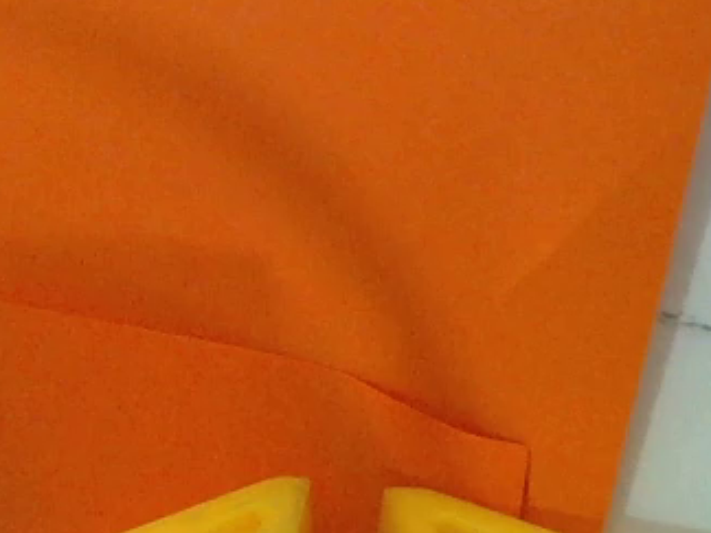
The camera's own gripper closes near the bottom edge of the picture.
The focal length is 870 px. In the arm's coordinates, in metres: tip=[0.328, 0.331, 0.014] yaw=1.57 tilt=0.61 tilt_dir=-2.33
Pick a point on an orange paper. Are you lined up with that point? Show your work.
Orange paper: pixel (284, 27)
Going straight down, the gripper lands at: (354, 526)
Gap right in the picture ≈ -0.008 m
Gap up in the picture ≈ 0.055 m
Picture right, in the arm's axes = (cos(yaw), sin(yaw)) = (cos(1.57), sin(1.57)) = (0.001, 1.000)
Picture up, in the arm's axes = (-sin(yaw), cos(yaw)) = (-1.000, 0.001)
Move = gap right · picture right + gap up · picture up = -0.008 · (0.001, 1.000) + 0.055 · (-1.000, 0.001) = (-0.055, -0.008) m
New position = tip + move = (0.328, 0.331) + (-0.055, -0.008) = (0.273, 0.323) m
Distance to move = √((-0.055)² + (-0.008)²) = 0.056 m
Lined up (within 0.02 m)? 0.056 ≥ 0.02, so no
